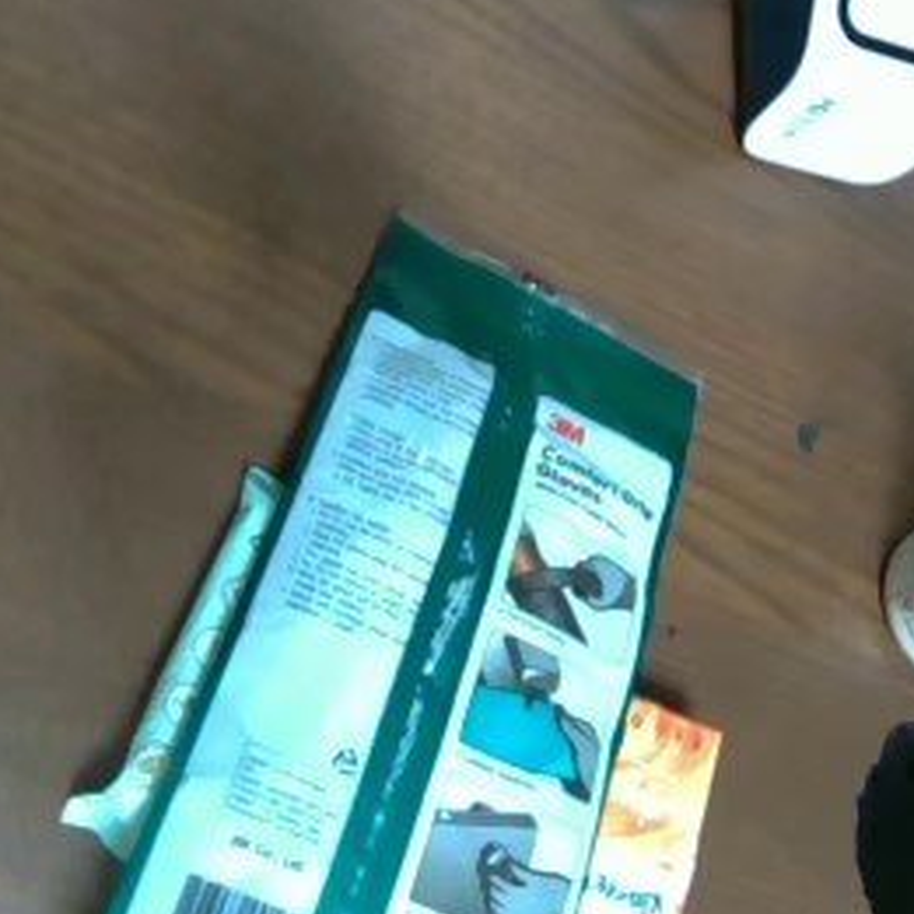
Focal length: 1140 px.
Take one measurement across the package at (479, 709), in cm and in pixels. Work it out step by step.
Real size ≈ 13.0 cm
Edges: (241, 613), (611, 763)
Size in pixels = sqrt((611 - 241)^2 + (763 - 613)^2) = 399 px
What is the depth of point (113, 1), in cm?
42.2
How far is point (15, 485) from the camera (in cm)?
36.5
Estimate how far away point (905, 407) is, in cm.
50.9
